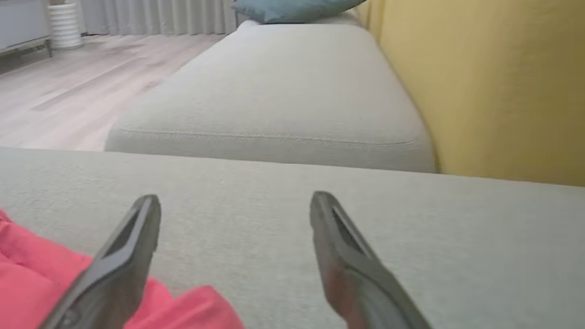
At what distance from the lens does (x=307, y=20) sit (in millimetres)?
1618

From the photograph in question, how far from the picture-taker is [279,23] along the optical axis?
156.5 cm

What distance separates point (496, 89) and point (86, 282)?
0.532 metres

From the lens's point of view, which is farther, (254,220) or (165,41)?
(165,41)

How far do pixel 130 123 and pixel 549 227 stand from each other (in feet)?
1.893

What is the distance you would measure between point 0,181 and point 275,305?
335 millimetres

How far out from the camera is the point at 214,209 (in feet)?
1.033

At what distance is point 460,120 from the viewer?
0.575 meters

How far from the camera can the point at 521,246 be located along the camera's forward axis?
297 millimetres

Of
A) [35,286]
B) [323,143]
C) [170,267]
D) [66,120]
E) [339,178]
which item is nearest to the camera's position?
[35,286]

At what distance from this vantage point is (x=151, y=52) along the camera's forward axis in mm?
2904

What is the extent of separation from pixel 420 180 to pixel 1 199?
413 mm

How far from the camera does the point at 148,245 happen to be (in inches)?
3.55

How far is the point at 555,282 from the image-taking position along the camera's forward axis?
0.863 ft

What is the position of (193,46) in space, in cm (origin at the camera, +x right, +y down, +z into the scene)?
(-84.2, -100.9, 312.2)

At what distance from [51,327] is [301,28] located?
4.607ft

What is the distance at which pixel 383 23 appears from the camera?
1414 mm

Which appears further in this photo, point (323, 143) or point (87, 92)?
point (87, 92)

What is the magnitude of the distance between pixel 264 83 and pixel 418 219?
0.475 m

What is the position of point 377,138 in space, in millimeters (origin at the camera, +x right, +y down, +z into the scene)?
(126, -39, 591)

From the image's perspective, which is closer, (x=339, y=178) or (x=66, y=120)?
(x=339, y=178)

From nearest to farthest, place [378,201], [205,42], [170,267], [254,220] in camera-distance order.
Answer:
[170,267], [254,220], [378,201], [205,42]

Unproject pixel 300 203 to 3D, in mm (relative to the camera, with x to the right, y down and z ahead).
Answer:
(6, 35, 335)
